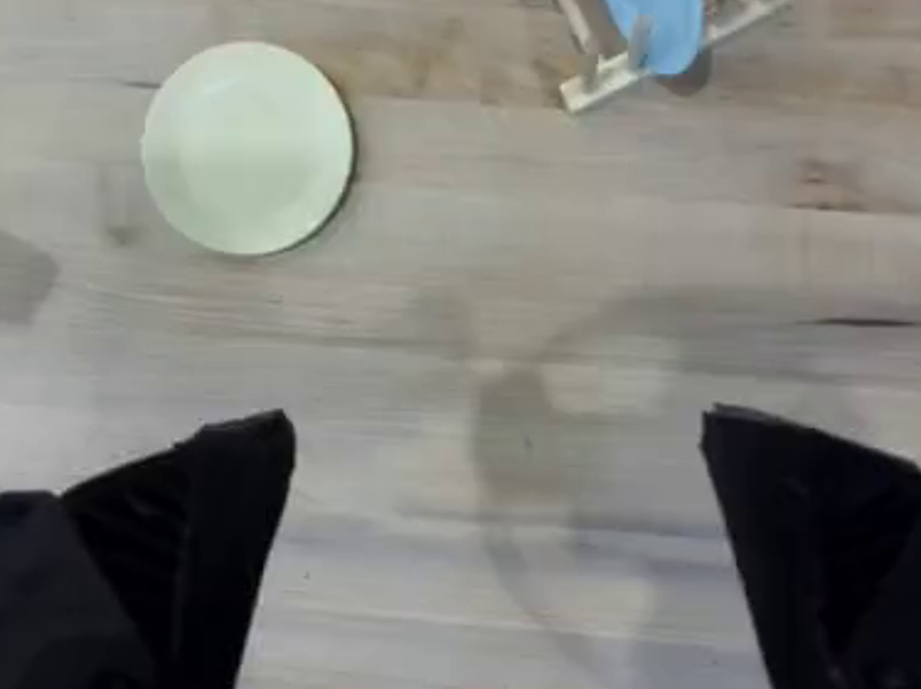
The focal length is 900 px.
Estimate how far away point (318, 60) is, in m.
0.49
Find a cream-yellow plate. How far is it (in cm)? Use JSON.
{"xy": [247, 141], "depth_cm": 49.2}
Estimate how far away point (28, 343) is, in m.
0.50
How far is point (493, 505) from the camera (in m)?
0.49
